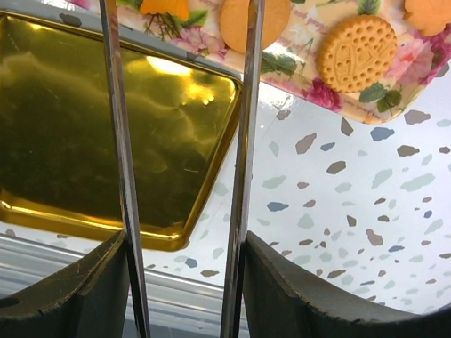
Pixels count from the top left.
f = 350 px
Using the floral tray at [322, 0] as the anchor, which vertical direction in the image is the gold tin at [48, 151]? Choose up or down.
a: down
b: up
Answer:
a
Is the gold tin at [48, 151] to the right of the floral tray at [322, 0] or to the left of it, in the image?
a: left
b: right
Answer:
a
